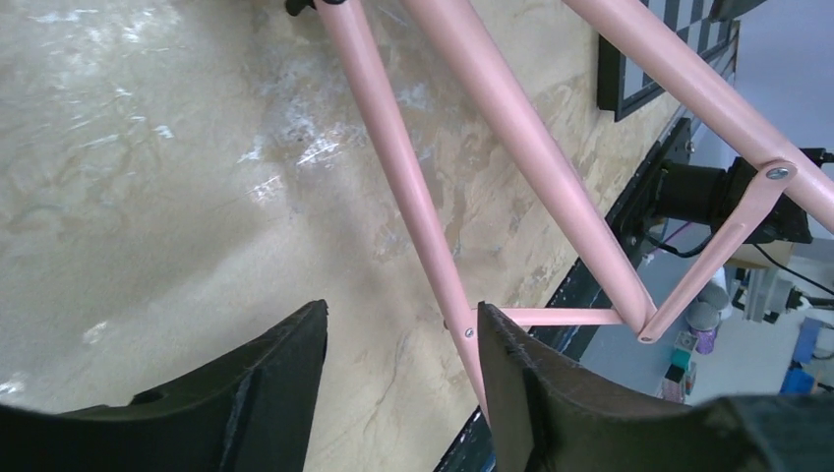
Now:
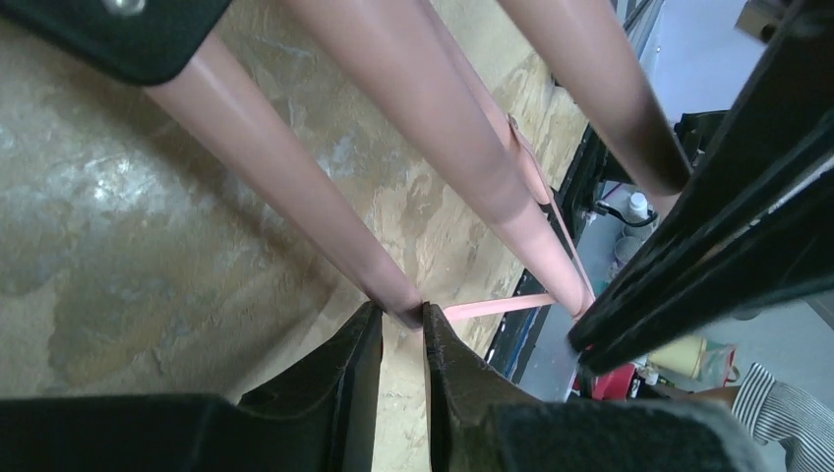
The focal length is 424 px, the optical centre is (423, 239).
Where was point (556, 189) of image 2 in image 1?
[605, 209]
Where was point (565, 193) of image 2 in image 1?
[614, 215]
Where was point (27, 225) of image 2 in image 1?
[265, 64]
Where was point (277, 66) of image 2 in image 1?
[388, 26]
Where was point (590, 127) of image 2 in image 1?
[644, 163]
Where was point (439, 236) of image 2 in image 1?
[484, 191]
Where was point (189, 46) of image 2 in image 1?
out of view
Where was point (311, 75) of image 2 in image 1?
[406, 37]
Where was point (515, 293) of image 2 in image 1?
[559, 291]
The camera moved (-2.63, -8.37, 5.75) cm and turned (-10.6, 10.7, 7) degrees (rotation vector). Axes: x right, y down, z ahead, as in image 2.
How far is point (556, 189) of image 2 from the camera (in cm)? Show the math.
Same point in image 1: (605, 209)
Lens distortion: small
Corrected for the turn = (605, 209) rotated by (10.6, -10.7, -7) degrees = (512, 115)
Disparity in y = 115 - 189 = -74 px
Pixels from centre = 115 - 239 = -124 px
Depth = (focal length * move down - pixels from centre * move ahead) / disparity = (424 * (-8.37) - (-124) * 5.75) / (-74) = (-3548.88 - (-713)) / (-74) = -2835.88 / (-74) = 38.3 cm
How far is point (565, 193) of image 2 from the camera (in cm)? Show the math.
Same point in image 1: (614, 215)
Lens distortion: small
Corrected for the turn = (614, 215) rotated by (10.6, -10.7, -7) degrees = (521, 121)
Disparity in y = 121 - 193 = -72 px
Pixels from centre = 121 - 239 = -118 px
Depth = (focal length * move down - pixels from centre * move ahead) / disparity = (424 * (-8.37) - (-118) * 5.75) / (-72) = (-3548.88 - (-678.5)) / (-72) = -2870.38 / (-72) = 39.9 cm
